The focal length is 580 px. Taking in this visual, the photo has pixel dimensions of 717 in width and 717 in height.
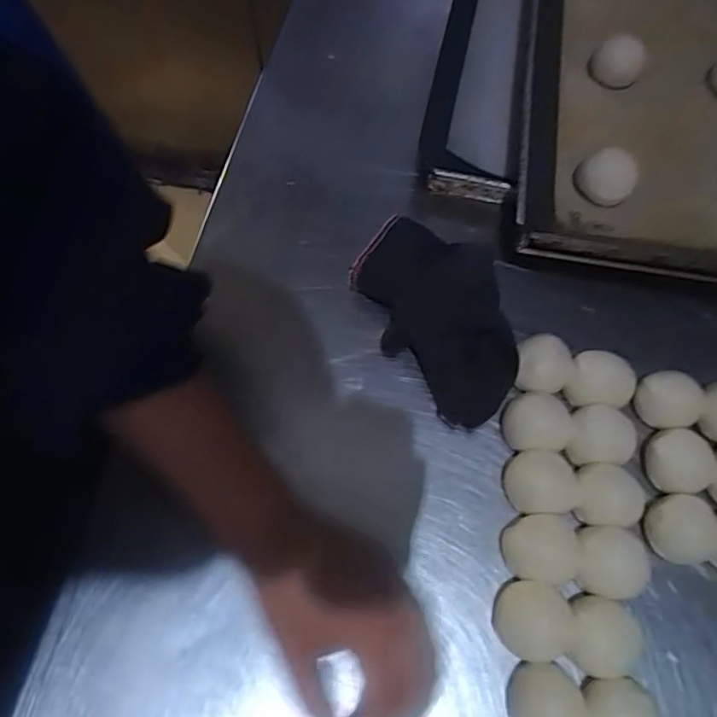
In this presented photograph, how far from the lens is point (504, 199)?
1.521 ft

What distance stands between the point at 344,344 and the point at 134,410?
158mm

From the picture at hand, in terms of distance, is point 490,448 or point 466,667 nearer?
point 466,667

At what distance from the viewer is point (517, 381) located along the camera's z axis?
1.292 feet

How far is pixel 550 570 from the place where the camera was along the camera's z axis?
13.83 inches

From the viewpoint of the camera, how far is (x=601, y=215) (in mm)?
422

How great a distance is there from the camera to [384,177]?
29.24 inches

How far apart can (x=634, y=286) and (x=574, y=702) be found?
271mm

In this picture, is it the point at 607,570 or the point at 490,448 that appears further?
the point at 490,448

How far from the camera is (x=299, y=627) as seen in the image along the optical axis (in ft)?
1.134

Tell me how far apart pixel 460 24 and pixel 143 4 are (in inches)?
30.36

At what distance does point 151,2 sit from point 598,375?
42.64 inches

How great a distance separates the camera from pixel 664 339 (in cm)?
44.3

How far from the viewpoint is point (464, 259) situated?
16.76 inches

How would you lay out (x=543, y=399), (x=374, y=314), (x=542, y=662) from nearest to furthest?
1. (x=542, y=662)
2. (x=543, y=399)
3. (x=374, y=314)

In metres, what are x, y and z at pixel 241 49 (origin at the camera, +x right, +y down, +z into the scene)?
(-0.212, -0.557, 1.055)

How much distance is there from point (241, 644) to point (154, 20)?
3.827 feet

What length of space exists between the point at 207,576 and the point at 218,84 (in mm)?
1081

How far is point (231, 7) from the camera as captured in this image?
0.959 metres

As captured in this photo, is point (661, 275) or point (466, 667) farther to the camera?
point (661, 275)

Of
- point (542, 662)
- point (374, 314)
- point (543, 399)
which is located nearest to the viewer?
point (542, 662)

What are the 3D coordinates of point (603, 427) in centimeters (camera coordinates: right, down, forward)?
(15.7, 4.4, 37.5)

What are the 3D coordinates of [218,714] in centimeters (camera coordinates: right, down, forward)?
(-8.1, 20.4, 33.6)
